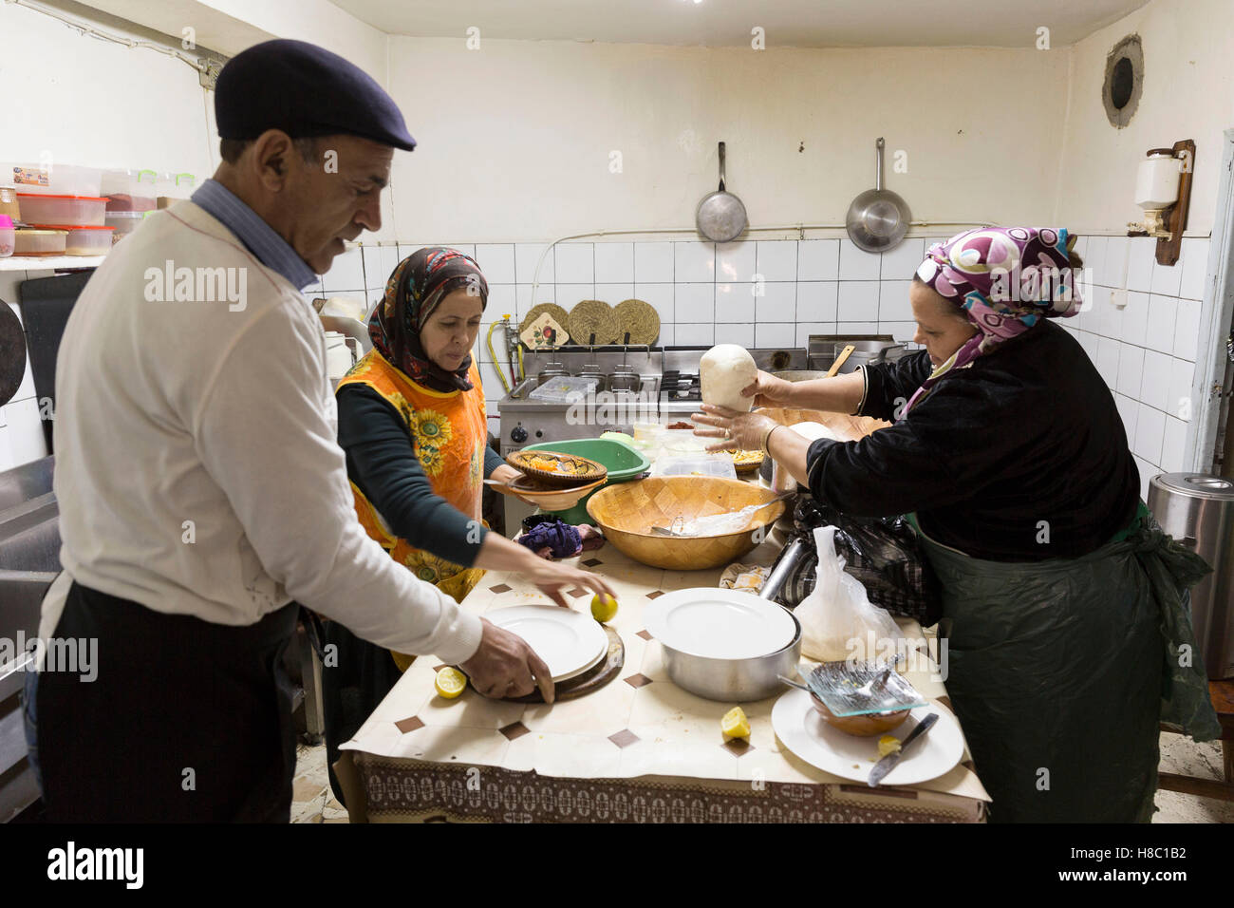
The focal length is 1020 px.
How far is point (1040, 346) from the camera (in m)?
1.920
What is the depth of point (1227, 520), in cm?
313.2
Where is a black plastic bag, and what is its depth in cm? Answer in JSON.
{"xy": [869, 561], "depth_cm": 200.0}
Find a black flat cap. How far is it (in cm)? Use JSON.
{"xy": [304, 95], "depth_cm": 129.2}
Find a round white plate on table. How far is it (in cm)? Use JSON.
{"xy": [860, 750], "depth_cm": 155.4}
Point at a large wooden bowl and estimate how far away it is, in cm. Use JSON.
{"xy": [683, 503], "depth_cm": 255.0}
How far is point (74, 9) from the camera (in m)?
2.904
